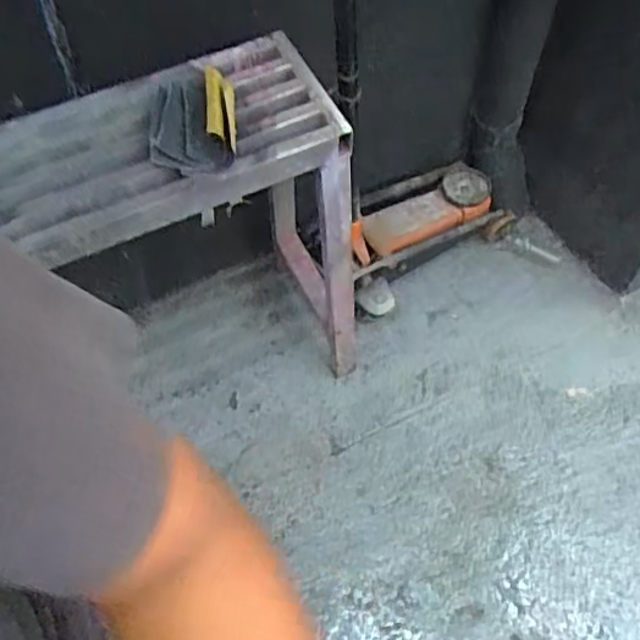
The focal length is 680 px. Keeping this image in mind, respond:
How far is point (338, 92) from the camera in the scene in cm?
125.0

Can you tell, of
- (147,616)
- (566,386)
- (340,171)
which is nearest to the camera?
(147,616)

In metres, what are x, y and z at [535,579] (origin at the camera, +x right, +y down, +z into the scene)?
(0.426, 0.513, 1.345)

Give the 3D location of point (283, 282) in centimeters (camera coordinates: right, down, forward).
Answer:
(-9.5, -9.9, 180.1)

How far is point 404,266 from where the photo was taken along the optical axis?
5.588ft

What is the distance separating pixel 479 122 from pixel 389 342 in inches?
24.73

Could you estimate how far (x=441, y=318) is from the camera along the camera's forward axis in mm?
1705

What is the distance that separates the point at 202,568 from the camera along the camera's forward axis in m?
0.34

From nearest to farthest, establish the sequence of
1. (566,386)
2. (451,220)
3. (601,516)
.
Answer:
(601,516) → (566,386) → (451,220)

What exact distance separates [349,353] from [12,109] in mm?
815

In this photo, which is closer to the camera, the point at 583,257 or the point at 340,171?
the point at 340,171

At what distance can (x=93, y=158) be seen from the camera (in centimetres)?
105.4

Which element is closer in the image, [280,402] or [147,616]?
[147,616]

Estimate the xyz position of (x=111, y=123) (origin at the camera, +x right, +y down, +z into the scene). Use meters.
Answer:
(-0.334, -0.314, 1.089)

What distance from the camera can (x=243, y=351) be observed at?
1686 mm

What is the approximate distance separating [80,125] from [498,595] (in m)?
1.15

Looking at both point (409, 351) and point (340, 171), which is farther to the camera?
point (409, 351)

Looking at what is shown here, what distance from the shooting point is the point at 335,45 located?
1.14 m

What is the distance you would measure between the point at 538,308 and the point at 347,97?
30.95 inches

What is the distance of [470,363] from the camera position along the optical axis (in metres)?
1.61

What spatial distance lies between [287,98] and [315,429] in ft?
2.55

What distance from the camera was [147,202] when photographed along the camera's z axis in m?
1.00

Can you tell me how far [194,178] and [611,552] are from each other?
1.09 m
